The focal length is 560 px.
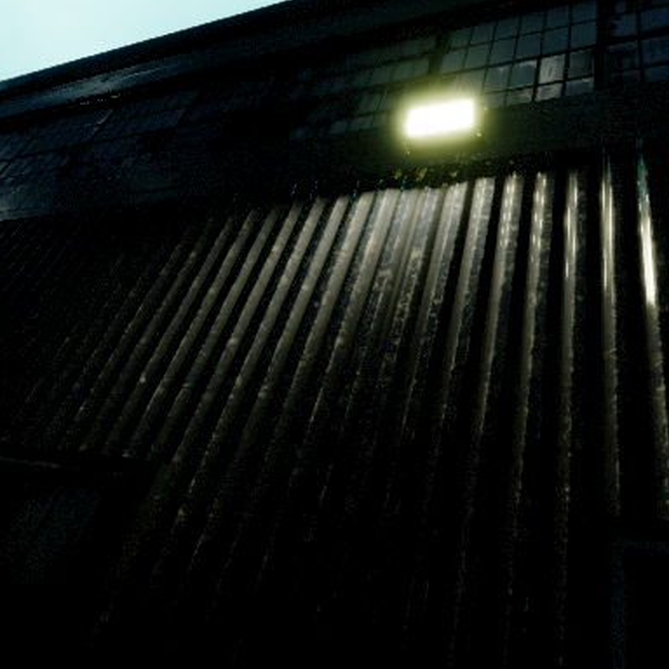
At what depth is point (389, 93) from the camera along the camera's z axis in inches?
167

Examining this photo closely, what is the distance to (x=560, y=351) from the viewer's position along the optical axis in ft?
7.41

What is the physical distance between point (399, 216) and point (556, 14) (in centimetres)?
236

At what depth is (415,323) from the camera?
2.67 meters

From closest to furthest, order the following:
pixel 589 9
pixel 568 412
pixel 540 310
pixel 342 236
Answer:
pixel 568 412
pixel 540 310
pixel 342 236
pixel 589 9

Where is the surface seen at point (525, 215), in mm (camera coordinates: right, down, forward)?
(995, -616, 2749)

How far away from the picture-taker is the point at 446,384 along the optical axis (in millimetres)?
2414

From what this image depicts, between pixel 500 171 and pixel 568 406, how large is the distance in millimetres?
1495

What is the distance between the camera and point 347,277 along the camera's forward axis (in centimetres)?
305

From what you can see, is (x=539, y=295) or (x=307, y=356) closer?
(x=539, y=295)

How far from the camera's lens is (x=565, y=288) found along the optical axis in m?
2.41

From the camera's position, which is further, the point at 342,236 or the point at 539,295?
the point at 342,236

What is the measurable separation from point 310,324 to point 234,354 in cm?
45

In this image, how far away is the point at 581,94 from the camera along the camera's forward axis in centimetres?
308

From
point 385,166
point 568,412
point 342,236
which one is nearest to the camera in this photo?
point 568,412

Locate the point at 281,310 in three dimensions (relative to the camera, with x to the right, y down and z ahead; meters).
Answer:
(-0.28, -0.14, 3.12)

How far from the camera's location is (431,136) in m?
3.29

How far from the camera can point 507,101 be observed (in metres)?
3.57

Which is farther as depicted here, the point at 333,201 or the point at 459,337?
the point at 333,201

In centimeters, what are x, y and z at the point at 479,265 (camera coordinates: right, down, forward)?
(73, -34, 269)

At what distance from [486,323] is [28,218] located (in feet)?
14.4

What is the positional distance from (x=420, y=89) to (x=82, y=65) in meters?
4.85

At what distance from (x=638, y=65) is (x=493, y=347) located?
232cm
